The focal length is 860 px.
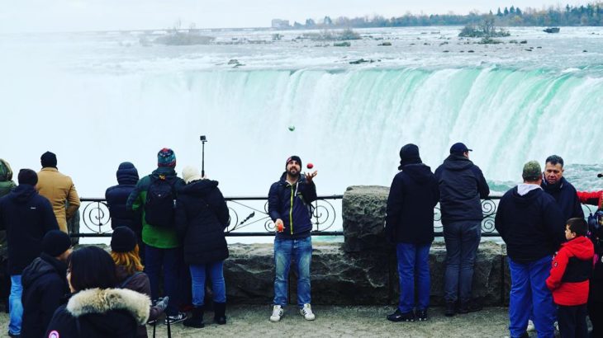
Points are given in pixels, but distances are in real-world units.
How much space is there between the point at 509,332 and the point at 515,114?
12847mm

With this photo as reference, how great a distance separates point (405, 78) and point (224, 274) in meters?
15.5

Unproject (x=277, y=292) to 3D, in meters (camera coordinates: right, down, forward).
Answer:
(-0.22, 1.12, 7.79)

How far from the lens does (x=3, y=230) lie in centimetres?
766

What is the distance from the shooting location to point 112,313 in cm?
428

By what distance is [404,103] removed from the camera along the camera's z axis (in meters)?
22.4

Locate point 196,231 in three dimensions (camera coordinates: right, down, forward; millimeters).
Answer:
(-906, 537, 7410)

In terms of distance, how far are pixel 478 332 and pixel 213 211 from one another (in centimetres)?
249

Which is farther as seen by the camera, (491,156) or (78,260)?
(491,156)

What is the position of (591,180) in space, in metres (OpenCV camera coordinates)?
(5.66, 0.23, 16.84)

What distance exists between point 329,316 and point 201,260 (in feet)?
4.42

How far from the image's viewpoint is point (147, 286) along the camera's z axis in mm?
5035

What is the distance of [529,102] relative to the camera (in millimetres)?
19469

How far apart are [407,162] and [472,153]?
1299 centimetres

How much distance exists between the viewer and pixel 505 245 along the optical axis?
25.8 ft

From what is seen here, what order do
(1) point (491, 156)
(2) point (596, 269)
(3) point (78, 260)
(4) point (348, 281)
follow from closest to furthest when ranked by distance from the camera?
(3) point (78, 260)
(2) point (596, 269)
(4) point (348, 281)
(1) point (491, 156)

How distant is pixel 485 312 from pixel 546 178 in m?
1.52

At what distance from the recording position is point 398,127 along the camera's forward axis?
73.3 ft

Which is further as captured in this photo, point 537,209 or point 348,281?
point 348,281

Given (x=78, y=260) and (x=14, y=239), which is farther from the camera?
(x=14, y=239)

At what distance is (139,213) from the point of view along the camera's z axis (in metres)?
7.62

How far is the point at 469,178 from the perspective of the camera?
25.1 ft

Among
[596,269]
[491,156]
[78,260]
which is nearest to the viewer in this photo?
[78,260]
